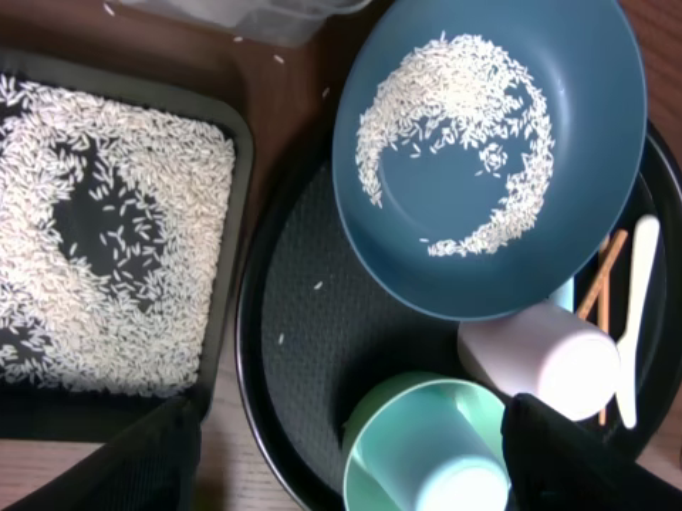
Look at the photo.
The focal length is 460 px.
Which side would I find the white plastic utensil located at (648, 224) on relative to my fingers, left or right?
right
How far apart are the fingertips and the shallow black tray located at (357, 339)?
around 211 mm
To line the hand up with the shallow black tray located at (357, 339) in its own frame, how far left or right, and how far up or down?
right 2 mm, down 112 mm
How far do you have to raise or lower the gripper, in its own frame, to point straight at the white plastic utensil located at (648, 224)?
down 61 mm
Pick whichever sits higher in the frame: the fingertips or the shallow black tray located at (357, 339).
the shallow black tray located at (357, 339)
